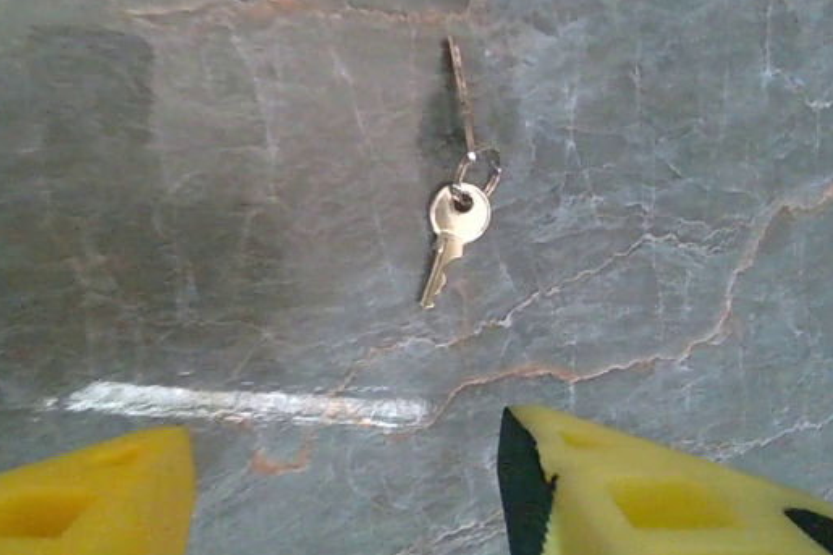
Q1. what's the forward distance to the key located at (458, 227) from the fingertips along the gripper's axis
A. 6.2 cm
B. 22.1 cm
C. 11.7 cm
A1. A

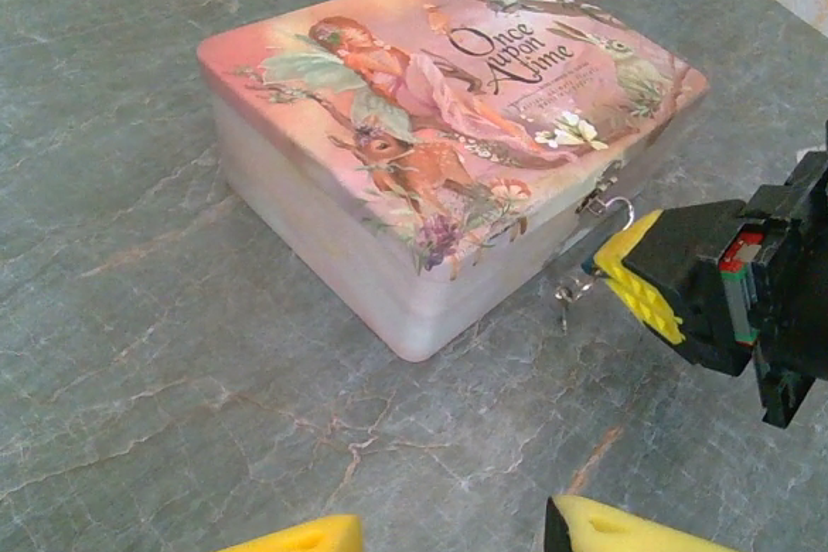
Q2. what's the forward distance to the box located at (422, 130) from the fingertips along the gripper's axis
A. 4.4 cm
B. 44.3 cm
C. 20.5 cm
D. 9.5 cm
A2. C

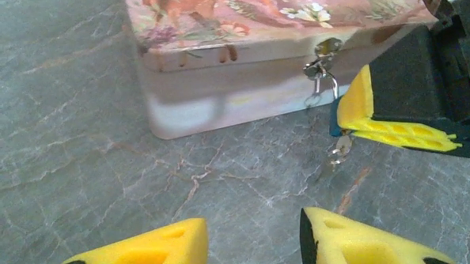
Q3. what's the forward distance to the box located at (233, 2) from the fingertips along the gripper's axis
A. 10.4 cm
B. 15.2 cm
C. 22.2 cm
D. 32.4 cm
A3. B

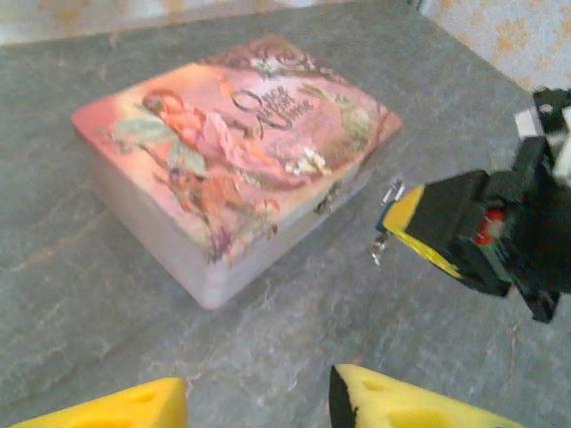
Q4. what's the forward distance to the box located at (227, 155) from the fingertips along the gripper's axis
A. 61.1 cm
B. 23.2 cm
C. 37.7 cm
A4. B

